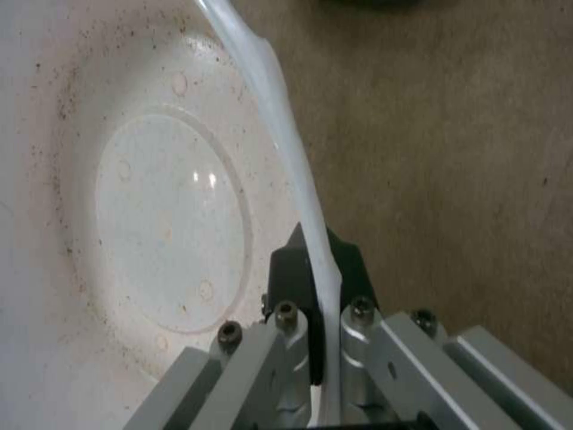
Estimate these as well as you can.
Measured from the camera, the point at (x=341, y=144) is 29.4in away.
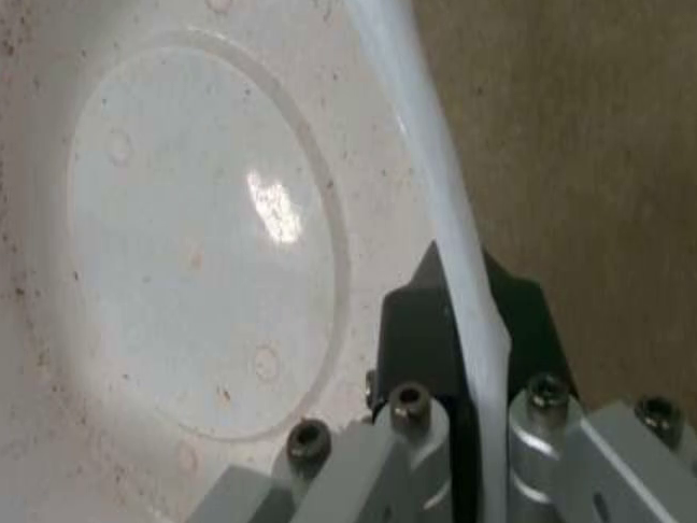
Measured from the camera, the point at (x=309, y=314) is 6.9in away.
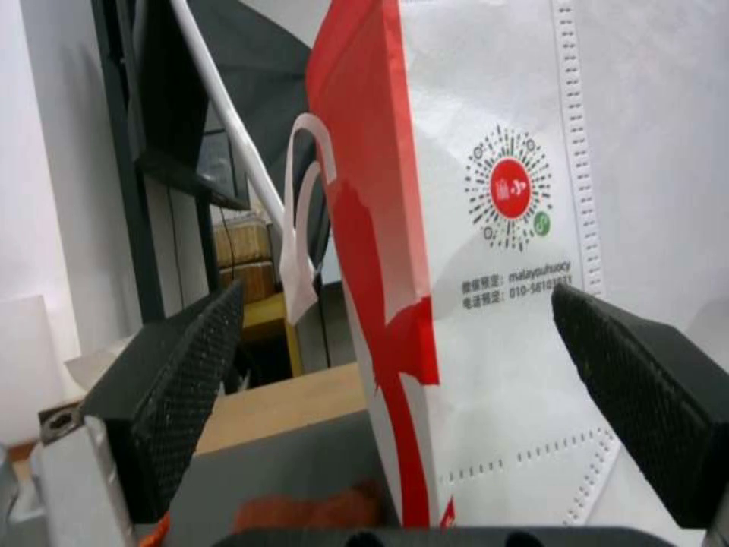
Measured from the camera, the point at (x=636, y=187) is 7.9in away.
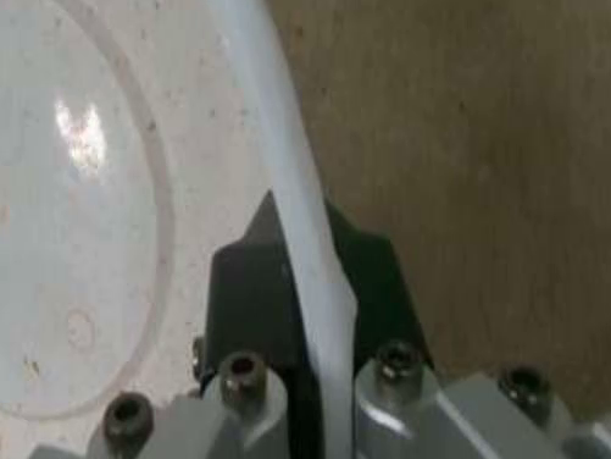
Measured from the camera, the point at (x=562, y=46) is 27.0in away.
